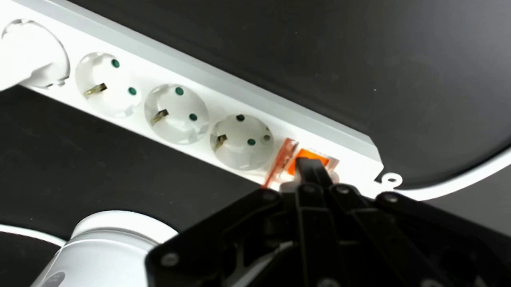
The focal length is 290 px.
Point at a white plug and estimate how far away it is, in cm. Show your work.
Location: (34, 61)
Endpoints: (34, 22), (34, 86)
Size in pixels = 86 − 22 = 64 px
True size ≈ 3.6 cm
Depth = focal length × true size ÷ size in pixels = 290 × 3.6 ÷ 64 = 16.3 cm
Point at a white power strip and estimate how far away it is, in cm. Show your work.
Location: (167, 97)
Endpoints: (176, 149), (211, 66)
Size in pixels = √((211 − 176)² + (149 − 66)²) = 90 px
True size ≈ 5.8 cm
Depth = focal length × true size ÷ size in pixels = 290 × 5.8 ÷ 90 = 18.7 cm
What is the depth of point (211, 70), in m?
0.189
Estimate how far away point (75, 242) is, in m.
0.251
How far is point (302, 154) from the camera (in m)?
0.181
